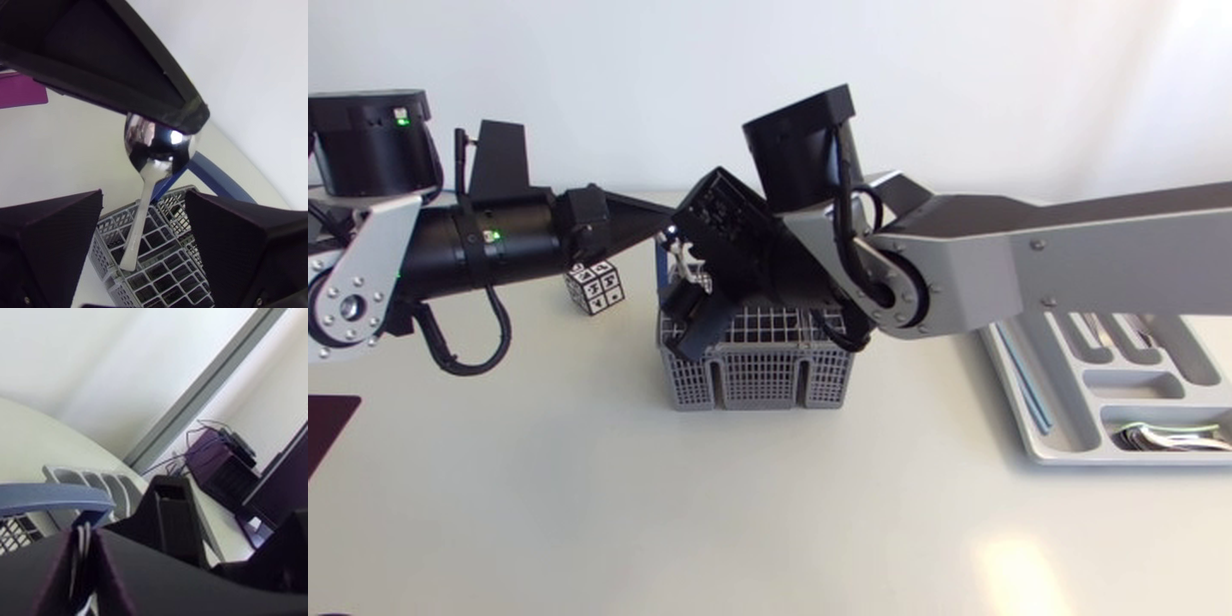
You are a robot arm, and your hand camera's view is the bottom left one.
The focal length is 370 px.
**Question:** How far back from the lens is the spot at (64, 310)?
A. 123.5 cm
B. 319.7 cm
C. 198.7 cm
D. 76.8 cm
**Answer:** D

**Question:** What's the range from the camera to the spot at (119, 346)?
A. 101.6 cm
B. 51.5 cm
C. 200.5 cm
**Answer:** A

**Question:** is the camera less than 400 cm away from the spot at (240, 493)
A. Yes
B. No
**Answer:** A

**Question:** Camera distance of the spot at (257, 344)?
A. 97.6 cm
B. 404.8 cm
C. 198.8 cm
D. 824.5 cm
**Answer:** A

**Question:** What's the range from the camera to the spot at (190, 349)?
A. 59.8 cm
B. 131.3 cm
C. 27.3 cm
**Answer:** B

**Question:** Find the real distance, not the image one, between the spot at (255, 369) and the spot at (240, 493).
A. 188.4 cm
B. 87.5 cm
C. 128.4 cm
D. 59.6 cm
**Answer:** B

